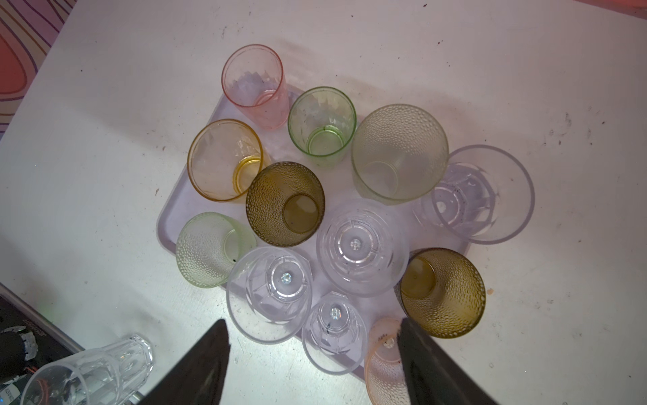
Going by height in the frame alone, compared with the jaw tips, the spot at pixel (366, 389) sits lower.
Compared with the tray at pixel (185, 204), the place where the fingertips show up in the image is lower.
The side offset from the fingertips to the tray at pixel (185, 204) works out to 192 mm to the left.
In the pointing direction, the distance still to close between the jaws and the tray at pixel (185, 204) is 236 mm.
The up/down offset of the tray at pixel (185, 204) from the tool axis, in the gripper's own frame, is 65 mm down.
